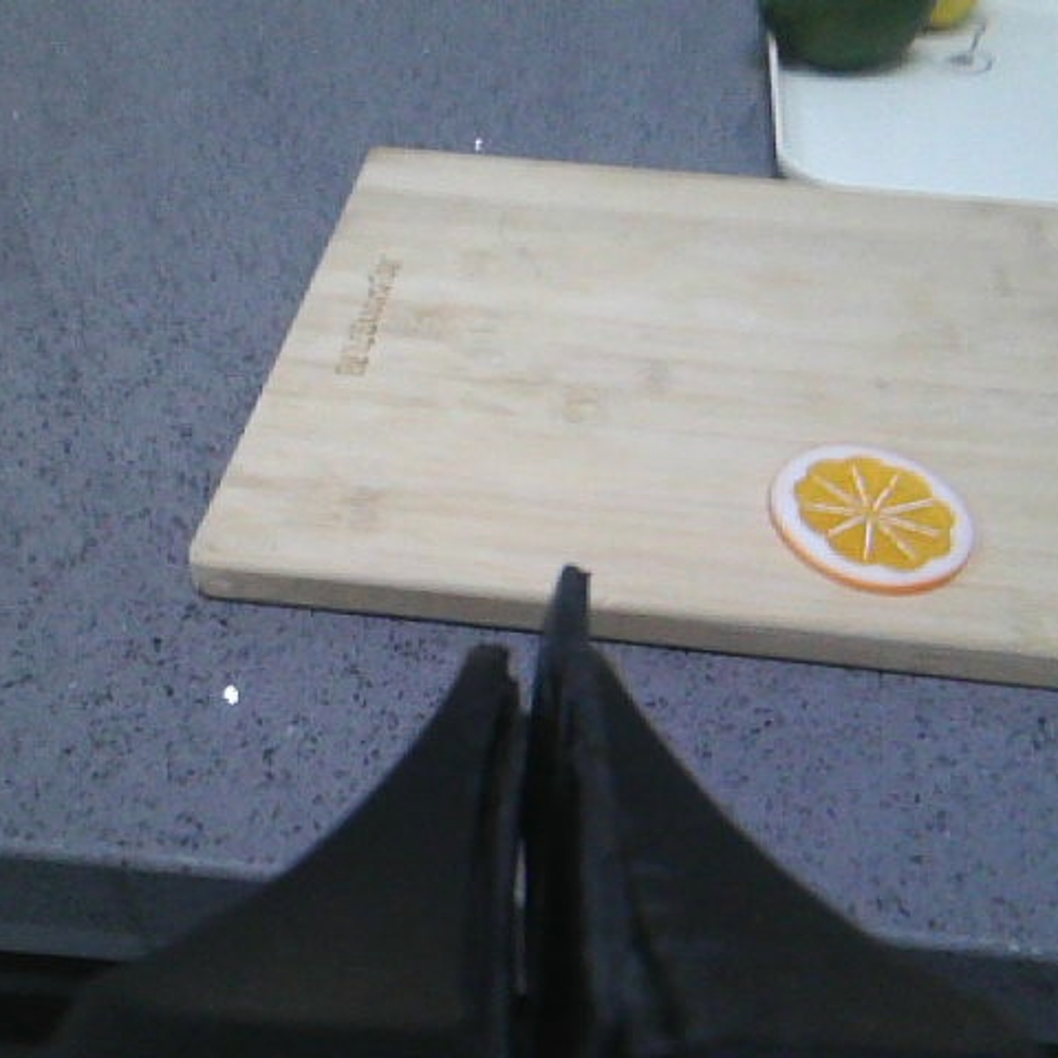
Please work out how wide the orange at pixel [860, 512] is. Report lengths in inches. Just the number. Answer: 2.3
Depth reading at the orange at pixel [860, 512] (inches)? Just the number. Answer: 12.5
